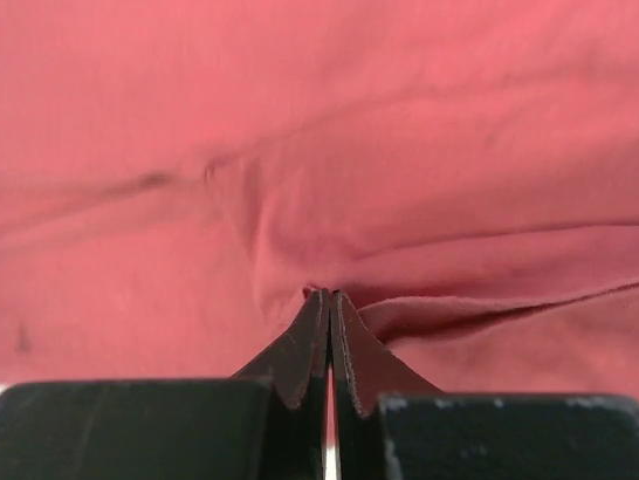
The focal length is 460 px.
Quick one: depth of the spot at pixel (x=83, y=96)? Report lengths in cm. ~20.5 cm
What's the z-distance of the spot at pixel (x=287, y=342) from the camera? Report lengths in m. ~0.101 m
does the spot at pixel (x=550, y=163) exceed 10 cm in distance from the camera Yes
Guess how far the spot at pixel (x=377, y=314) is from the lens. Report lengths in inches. ~7.0 in
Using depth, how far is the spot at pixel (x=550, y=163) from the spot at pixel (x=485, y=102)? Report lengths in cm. ~3.3 cm
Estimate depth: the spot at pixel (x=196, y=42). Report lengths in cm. ~18.9 cm
